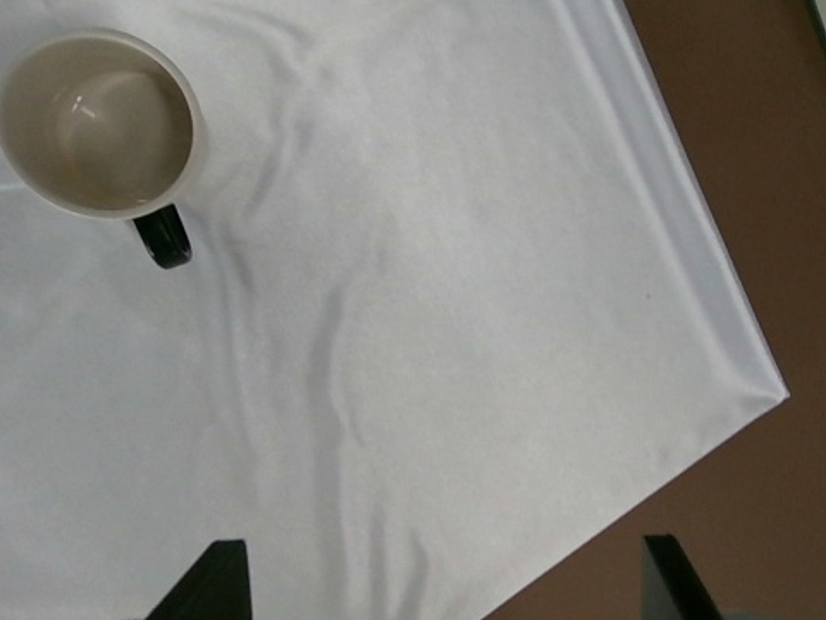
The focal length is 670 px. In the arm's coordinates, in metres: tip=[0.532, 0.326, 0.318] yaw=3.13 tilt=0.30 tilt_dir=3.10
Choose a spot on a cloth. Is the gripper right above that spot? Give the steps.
Cloth: at (455, 326)
Spot straight below the gripper: (337, 335)
Offset right in the picture ≈ 0.086 m
Offset up in the picture ≈ 0.002 m
Picture right, in the arm's axes = (cos(yaw), sin(yaw)) = (cos(3.13), sin(3.13)) = (-1.000, 0.012)
Picture up, in the arm's axes = (-sin(yaw), cos(yaw)) = (-0.012, -1.000)
Move = offset right × picture right + offset up × picture up = 0.086 × (-1.000, 0.012) + 0.002 × (-0.012, -1.000) = (-0.086, -0.001) m
New position = tip + move = (0.532, 0.326) + (-0.086, -0.001) = (0.446, 0.325) m
Distance to move = √((-0.086)² + (-0.001)²) = 0.086 m
Lined up (within 0.02 m)? 0.086 ≥ 0.02, so no
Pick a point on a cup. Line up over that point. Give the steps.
Cup: at (98, 124)
Spot straight below the gripper: (337, 335)
Offset right in the picture ≈ -0.140 m
Offset up in the picture ≈ 0.140 m
Picture right, in the arm's axes = (cos(yaw), sin(yaw)) = (cos(3.13), sin(3.13)) = (-1.000, 0.012)
Picture up, in the arm's axes = (-sin(yaw), cos(yaw)) = (-0.012, -1.000)
Move = offset right × picture right + offset up × picture up = -0.140 × (-1.000, 0.012) + 0.140 × (-0.012, -1.000) = (0.138, -0.142) m
New position = tip + move = (0.532, 0.326) + (0.138, -0.142) = (0.670, 0.184) m
Distance to move = √(0.138² + (-0.142)²) = 0.198 m
Lined up before the move (within 0.02 m)? 0.198 ≥ 0.02, so no
